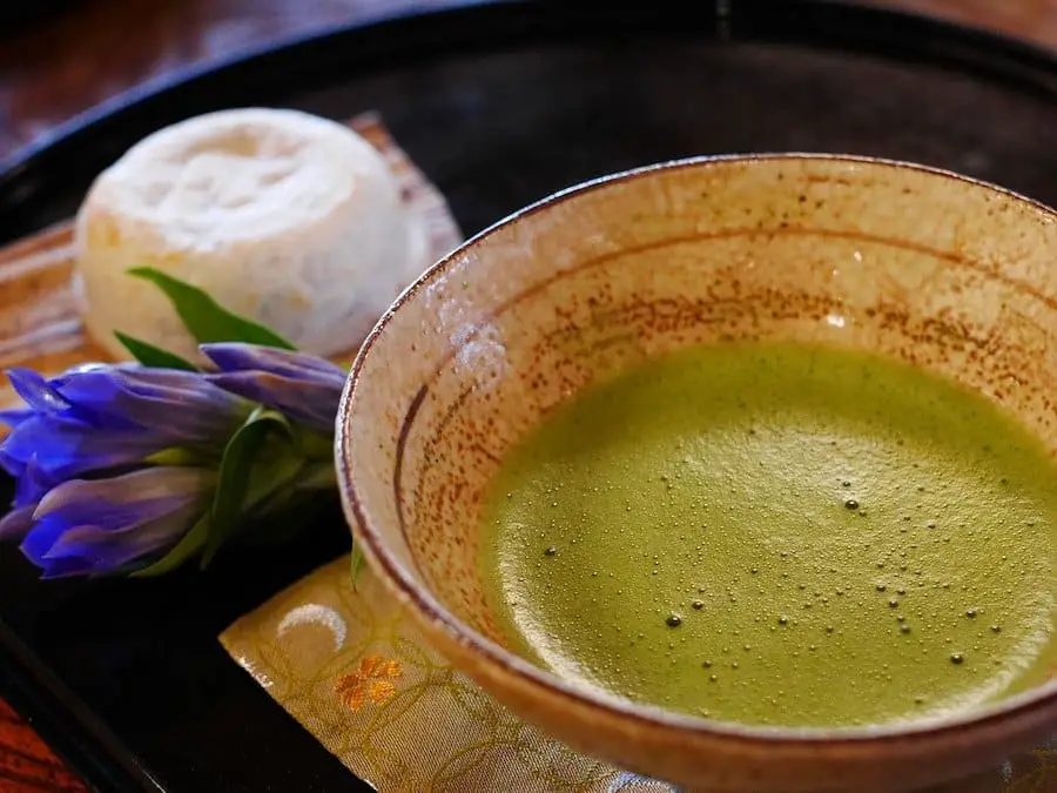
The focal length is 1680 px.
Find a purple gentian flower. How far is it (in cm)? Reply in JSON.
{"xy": [280, 381], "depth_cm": 23.3}
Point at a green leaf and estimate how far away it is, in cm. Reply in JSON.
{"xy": [209, 314], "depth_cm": 25.7}
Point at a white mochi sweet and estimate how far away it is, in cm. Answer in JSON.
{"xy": [247, 232], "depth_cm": 27.4}
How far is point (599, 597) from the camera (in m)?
0.21
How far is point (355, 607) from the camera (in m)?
0.23
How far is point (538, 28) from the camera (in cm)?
34.3
